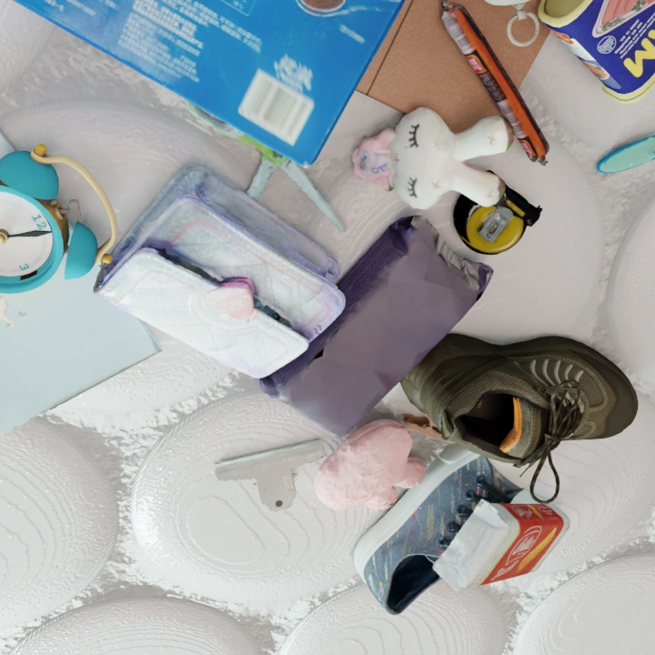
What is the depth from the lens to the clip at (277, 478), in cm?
77.2
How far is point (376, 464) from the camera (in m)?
0.760
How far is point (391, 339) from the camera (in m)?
0.672
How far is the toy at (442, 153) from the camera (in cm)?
63.5
